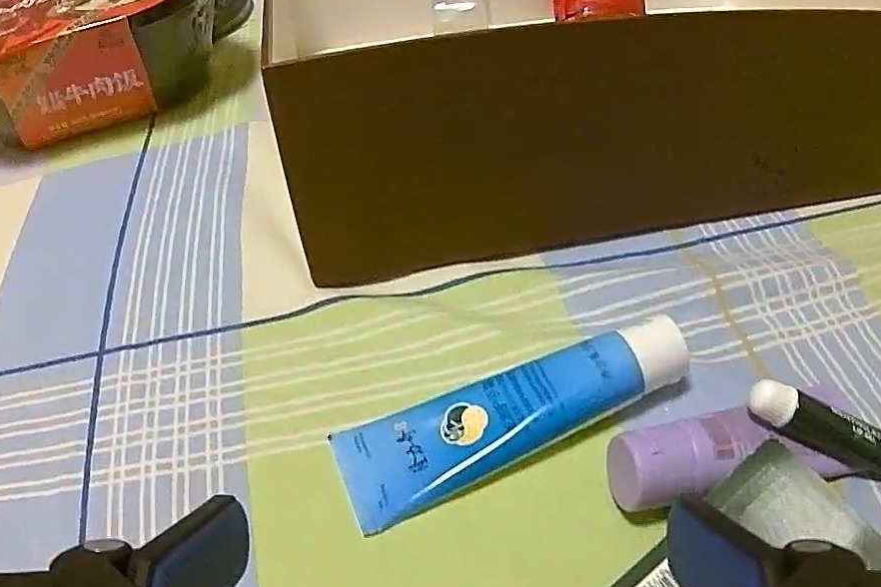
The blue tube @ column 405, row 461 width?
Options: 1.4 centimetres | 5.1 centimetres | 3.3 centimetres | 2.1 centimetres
3.3 centimetres
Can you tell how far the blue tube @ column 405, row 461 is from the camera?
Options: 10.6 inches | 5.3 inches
10.6 inches
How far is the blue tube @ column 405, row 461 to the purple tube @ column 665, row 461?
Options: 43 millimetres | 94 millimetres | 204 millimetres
94 millimetres
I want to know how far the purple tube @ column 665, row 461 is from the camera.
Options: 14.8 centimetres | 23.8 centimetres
23.8 centimetres
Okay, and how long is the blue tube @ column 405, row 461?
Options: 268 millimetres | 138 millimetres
138 millimetres
